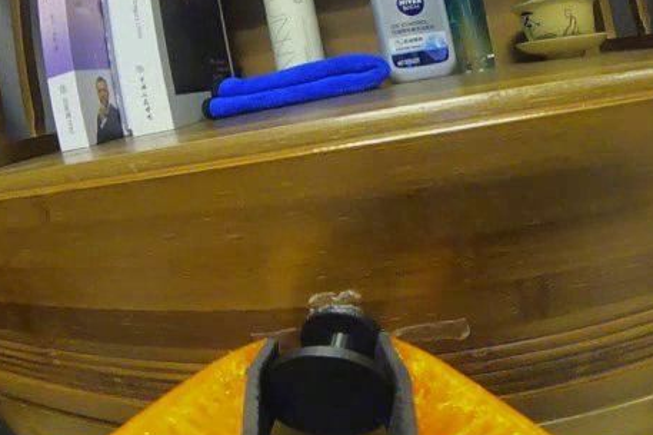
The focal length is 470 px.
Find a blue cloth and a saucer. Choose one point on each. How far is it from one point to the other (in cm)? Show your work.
Blue cloth: pixel (336, 75), depth ~ 32.8 cm
Saucer: pixel (552, 46), depth ~ 36.3 cm
Gap across the image ~ 19.0 cm
Depth gap = 36.3 - 32.8 = 3.5 cm
Distance = sqrt(gap across the image**2 + depth gap**2) = sqrt(19.0**2 + 3.5**2) = 19.3 cm
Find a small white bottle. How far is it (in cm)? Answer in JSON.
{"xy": [406, 0], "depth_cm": 35.2}
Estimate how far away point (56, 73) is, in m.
0.29
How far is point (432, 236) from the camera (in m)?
0.14
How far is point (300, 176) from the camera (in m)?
0.14
